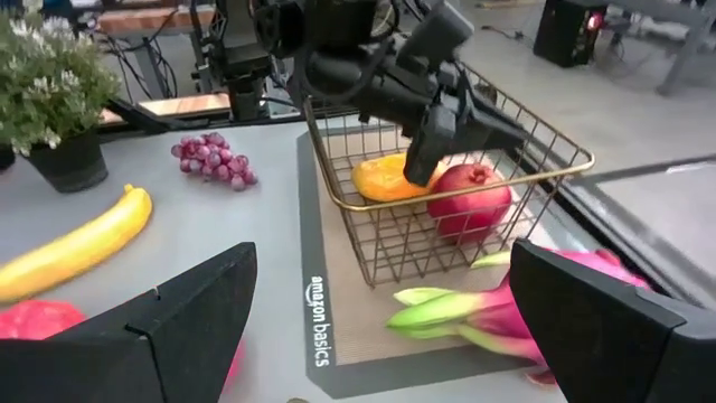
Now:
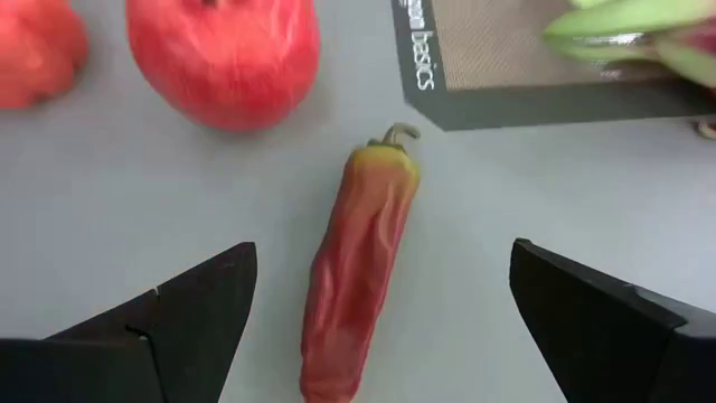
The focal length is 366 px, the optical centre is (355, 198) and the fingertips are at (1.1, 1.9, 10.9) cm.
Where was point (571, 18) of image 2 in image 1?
[401, 314]
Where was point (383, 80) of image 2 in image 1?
[291, 361]
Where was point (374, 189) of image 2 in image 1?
out of view
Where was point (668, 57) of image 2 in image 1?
[464, 334]
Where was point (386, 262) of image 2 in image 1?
out of view
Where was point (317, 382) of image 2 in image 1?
out of view
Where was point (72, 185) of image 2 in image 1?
out of view
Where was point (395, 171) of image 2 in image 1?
out of view
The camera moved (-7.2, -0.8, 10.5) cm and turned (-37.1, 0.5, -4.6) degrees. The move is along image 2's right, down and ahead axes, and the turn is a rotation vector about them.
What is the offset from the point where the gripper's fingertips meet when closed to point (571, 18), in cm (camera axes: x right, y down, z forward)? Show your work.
Match in image 1: (401, 314)
Lens distortion: small
Corrected for the turn = (401, 314) rotated by (37.1, -0.5, 4.6) degrees = (398, 72)
Shift in x = 398 − 571 = -173 px
Pixels from centre = 398 − 355 = 43 px
Depth = (focal length × move right − pixels from centre × move ahead) / shift = (366 × (-7.2) − 43 × 10.5) / (-173) = (-2635.2 − 451.5) / (-173) = -3086.7 / (-173) = 17.8 cm
Right of the camera ≈ 10.6 cm
Down from the camera ≈ -8.9 cm
From the fingertips = (right, down, depth) − fingertips = (10.6, -8.9, 17.8) − (1.1, 1.9, 10.9) = (9.5, -10.8, 6.9) cm
If I closed now, would that point be between the fingertips? no
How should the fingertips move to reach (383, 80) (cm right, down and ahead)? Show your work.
Match in image 1: (291, 361)
Lens distortion: small
Corrected for the turn = (291, 361) rotated by (37.1, -0.5, 4.6) degrees = (289, 108)
Shift in x = 289 − 383 = -94 px
Pixels from centre = 289 − 355 = -66 px
Depth = (focal length × move right − pixels from centre × move ahead) / shift = (366 × (-7.2) − (-66) × 10.5) / (-94) = (-2635.2 − (-693)) / (-94) = -1942.2 / (-94) = 20.7 cm
Right of the camera = (x − centre x) × depth / focal length = (383 − 355) × 20.7 / 366 = 1.6 cm
Down from the camera = (y − centre y) × depth / focal length = (80 − 198) × 20.7 / 366 = -6.7 cm
From the fingertips = (right, down, depth) − fingertips = (1.6, -6.7, 20.7) − (1.1, 1.9, 10.9) = (0.5, -8.6, 9.8) cm
If I closed now, would that point be between the fingertips? no
